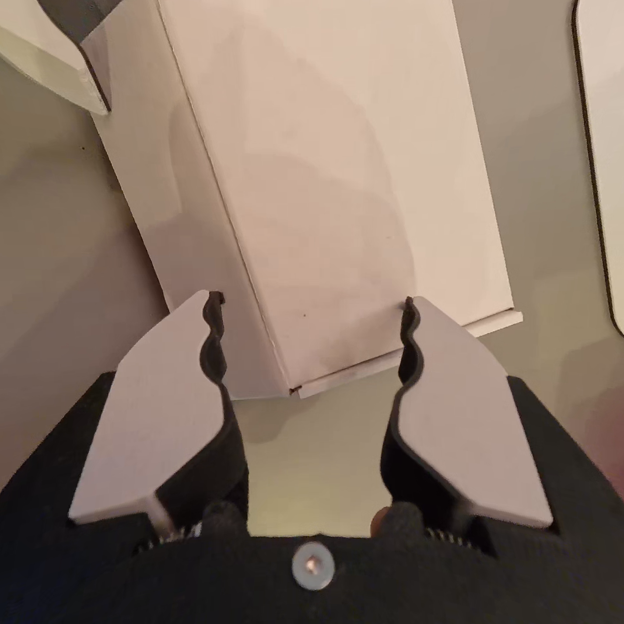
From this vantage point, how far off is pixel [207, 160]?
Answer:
Looks like 123 mm.
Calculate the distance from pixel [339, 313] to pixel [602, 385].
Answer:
About 213 mm apart.
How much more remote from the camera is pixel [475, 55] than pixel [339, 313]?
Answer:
Just about 61 mm.
